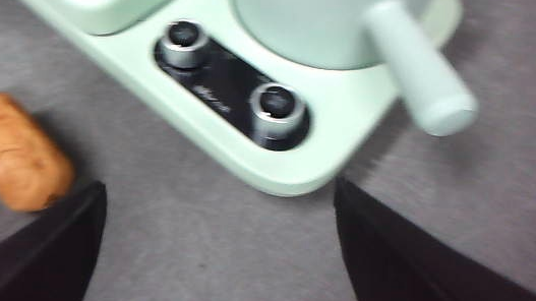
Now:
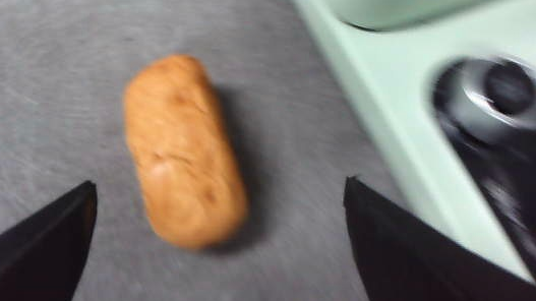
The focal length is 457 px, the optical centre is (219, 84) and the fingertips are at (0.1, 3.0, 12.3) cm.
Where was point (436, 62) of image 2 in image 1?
[153, 38]
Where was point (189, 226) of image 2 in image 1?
[31, 188]
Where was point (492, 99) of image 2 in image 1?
[177, 42]
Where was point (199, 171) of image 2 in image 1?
[25, 152]
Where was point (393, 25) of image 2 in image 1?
[124, 27]
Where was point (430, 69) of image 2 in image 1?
[150, 43]
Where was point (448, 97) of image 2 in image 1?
[161, 53]
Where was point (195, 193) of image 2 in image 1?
[27, 166]
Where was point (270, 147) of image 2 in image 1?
[83, 135]
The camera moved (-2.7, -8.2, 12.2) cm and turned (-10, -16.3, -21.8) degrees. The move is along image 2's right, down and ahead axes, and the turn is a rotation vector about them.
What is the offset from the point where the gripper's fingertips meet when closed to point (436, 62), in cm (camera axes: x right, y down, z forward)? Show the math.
In image 1: (153, 38)
Lens distortion: small
Corrected for the turn = (153, 38) rotated by (10, 16.3, 21.8) degrees = (320, -41)
Shift in x = 320 - 436 = -116 px
Pixels from centre = 320 - 219 = 101 px
Depth = (focal length * move right - pixels from centre * move ahead) / shift = (457 * (-2.7) - 101 * 12.2) / (-116) = (-1233.9 - 1232.2) / (-116) = -2466.1 / (-116) = 21.3 cm
Right of the camera = (x - centre x) * depth / focal length = (436 - 219) * 21.3 / 457 = 10.1 cm
Down from the camera = (y - centre y) * depth / focal length = (62 - 84) * 21.3 / 457 = -1.0 cm
Offset = (right, down, depth) - fingertips = (10.1, -1.0, 21.3) - (0.1, 3.0, 12.3) = (10.0, -4.0, 9.0) cm
Between the fingers? no
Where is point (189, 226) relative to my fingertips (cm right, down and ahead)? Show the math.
In image 1: (31, 188)
Lens distortion: small
Corrected for the turn = (31, 188) rotated by (10, 16.3, 21.8) degrees = (161, 56)
Shift in y = 56 - 226 = -170 px
Pixels from centre = 56 - 84 = -28 px
Depth = (focal length * move down - pixels from centre * move ahead) / shift = (457 * (-8.2) - (-28) * 12.2) / (-170) = (-3747.4 - (-341.6)) / (-170) = -3405.8 / (-170) = 20.0 cm
Right of the camera = (x - centre x) * depth / focal length = (189 - 219) * 20.0 / 457 = -1.3 cm
Down from the camera = (y - centre y) * depth / focal length = (226 - 84) * 20.0 / 457 = 6.2 cm
Offset = (right, down, depth) - fingertips = (-1.3, 6.2, 20.0) - (0.1, 3.0, 12.3) = (-1.4, 3.2, 7.7) cm
Between the fingers? no
